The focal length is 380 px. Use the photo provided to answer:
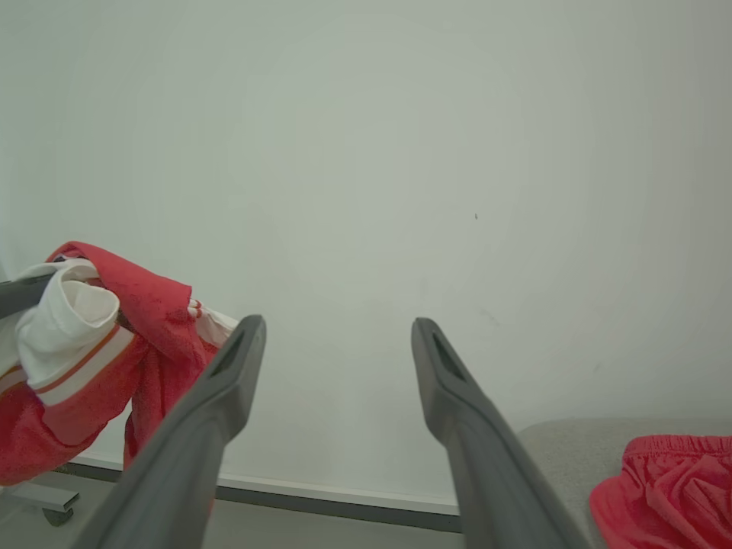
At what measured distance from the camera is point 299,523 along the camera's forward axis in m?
0.72

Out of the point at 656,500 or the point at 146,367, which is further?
the point at 656,500

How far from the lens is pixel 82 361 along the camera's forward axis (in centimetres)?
18.7

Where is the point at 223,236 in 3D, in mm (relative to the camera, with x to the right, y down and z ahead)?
(-266, -70, 674)

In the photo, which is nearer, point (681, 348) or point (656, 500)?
point (656, 500)

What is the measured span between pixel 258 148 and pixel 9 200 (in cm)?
62.6

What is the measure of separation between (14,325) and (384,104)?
53.5 centimetres

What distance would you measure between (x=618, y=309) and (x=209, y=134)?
2.363 ft

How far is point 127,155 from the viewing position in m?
0.68

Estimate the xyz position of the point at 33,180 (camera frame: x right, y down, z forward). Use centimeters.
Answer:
(-70.7, -20.3, 73.6)

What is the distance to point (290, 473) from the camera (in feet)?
2.46

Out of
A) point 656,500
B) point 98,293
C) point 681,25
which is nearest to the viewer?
point 98,293

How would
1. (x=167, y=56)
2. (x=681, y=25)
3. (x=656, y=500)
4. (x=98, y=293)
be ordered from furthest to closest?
1. (x=167, y=56)
2. (x=681, y=25)
3. (x=656, y=500)
4. (x=98, y=293)

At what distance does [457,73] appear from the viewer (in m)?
0.56

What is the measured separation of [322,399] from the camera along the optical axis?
0.70 metres

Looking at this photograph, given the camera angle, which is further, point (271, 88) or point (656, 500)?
point (271, 88)

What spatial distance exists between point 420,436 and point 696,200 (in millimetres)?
554

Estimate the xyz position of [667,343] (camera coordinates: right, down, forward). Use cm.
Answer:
(45.2, 10.4, 56.3)

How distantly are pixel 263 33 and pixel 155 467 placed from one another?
2.259 feet

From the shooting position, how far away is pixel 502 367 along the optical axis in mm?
620

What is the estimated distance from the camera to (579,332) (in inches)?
23.07

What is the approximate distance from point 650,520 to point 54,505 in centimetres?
102.2

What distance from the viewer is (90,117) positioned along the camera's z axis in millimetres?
681
